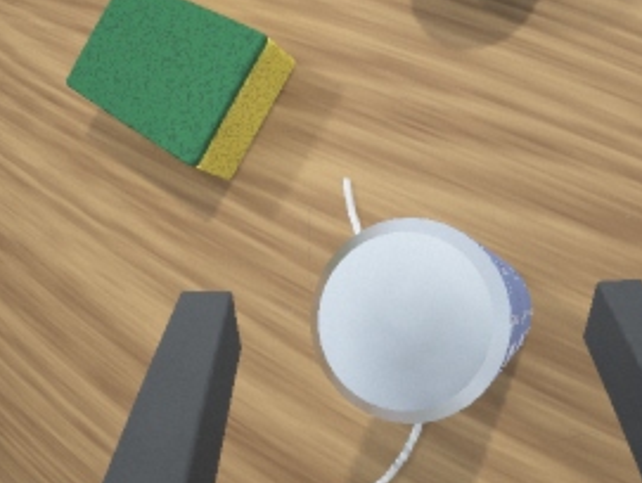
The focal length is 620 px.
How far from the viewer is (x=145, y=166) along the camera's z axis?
0.352m

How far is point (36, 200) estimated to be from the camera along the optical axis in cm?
38.6

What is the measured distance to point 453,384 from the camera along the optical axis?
0.475 feet

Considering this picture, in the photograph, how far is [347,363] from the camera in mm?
155

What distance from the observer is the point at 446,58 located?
0.290 meters

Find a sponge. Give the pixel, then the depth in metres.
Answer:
(181,74), 0.301 metres

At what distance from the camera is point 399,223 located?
156 mm

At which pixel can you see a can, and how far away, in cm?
(415, 320), 15.0 cm
